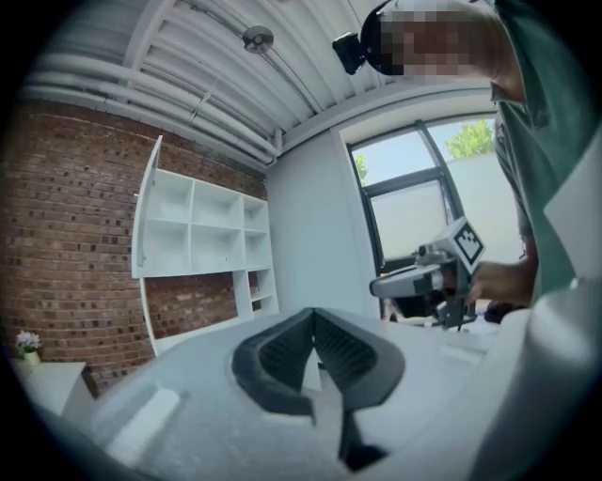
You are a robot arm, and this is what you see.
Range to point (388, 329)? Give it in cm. 6.4 centimetres.
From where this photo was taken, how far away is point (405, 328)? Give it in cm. I'd say 6.0 centimetres.
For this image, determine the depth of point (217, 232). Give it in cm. It's about 103.2 centimetres away.
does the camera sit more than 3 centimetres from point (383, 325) Yes.
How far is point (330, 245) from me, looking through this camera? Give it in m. Roughly 1.294 metres from the viewpoint.
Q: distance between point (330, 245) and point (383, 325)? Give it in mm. About 1240 millimetres, straight-line.
